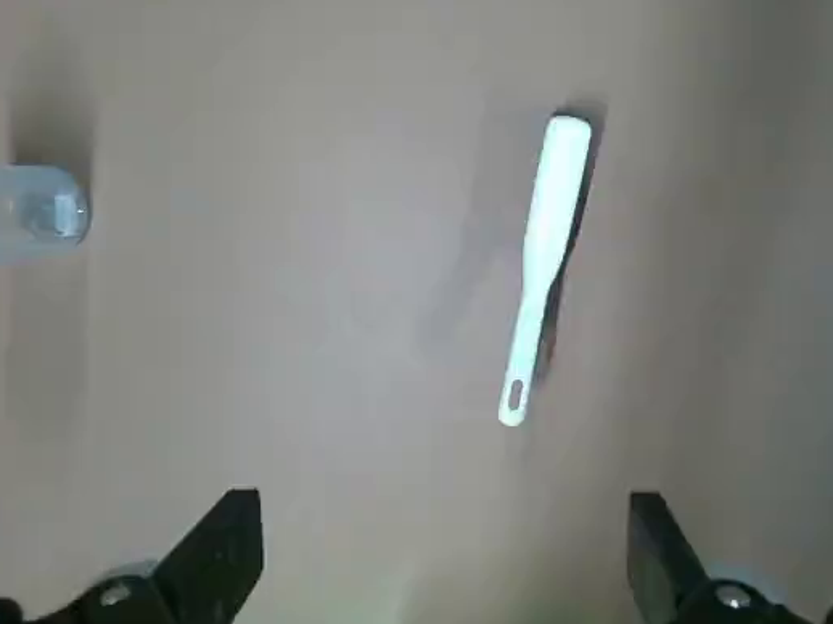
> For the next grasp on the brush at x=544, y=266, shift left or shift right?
Right
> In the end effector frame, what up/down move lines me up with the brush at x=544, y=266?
Up 1.1 inches
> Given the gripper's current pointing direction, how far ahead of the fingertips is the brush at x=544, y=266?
16.4 inches
